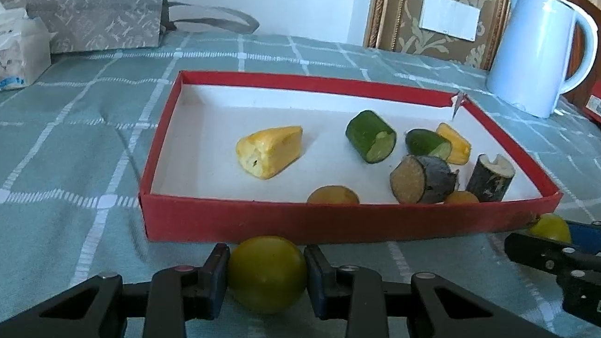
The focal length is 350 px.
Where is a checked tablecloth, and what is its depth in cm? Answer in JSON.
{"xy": [38, 194], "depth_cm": 19.8}
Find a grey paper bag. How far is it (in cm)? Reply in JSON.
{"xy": [94, 9], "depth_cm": 42.1}
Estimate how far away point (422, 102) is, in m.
0.36
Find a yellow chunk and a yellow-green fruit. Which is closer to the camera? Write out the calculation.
Yellow chunk: pixel (270, 152), depth: about 22.7 cm
Yellow-green fruit: pixel (268, 273), depth: about 12.5 cm
Comparison: 12.5 < 22.7
Closer to the camera: yellow-green fruit
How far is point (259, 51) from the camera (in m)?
0.51
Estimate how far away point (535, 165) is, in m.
0.24
